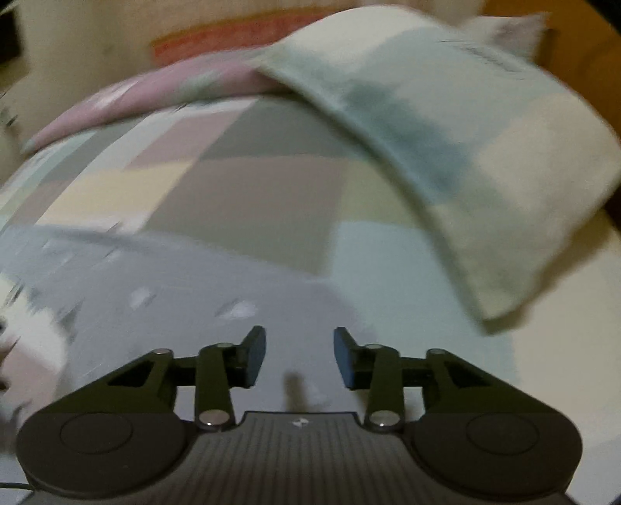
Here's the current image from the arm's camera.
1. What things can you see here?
A bed, a pillow, bedding and a black gripper.
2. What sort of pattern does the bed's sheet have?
It has large blocks of muted colours, like a patchwork of squares and rectangles.
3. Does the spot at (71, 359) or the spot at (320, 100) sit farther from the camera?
The spot at (320, 100)
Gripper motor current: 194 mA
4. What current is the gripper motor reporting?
The gripper motor is reporting 194 mA.
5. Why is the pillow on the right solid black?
The pillow isn't black; it has pale blue, white and cream patches.
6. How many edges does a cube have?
Twelve edges.
